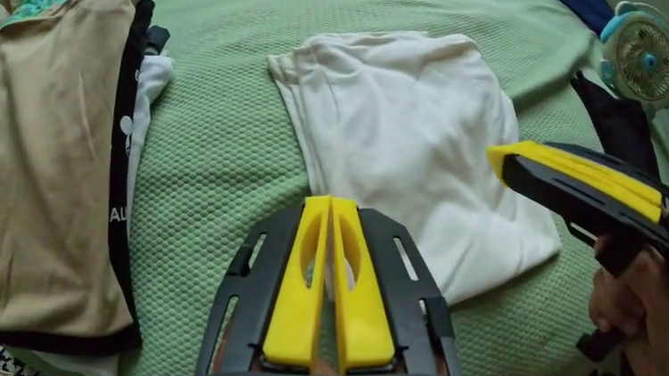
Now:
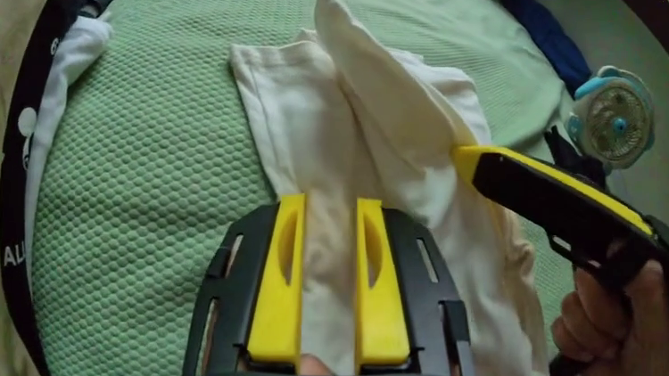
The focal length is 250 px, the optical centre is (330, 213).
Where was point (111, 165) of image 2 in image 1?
[192, 150]
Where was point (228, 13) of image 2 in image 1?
[260, 34]
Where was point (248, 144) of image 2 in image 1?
[289, 122]
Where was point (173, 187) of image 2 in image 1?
[239, 157]
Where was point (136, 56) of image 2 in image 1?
[197, 77]
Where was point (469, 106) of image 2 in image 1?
[475, 64]
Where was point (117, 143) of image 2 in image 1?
[195, 135]
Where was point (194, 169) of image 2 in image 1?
[253, 144]
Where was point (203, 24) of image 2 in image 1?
[243, 46]
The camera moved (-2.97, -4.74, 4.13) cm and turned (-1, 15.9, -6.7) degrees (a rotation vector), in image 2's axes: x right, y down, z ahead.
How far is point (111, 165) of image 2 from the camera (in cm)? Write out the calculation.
In image 1: (192, 150)
Lens distortion: too large to triangulate
Estimated depth ~ 12.0 cm
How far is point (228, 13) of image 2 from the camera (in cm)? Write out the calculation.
In image 1: (260, 34)
Lens distortion: too large to triangulate
Estimated depth ~ 18.4 cm
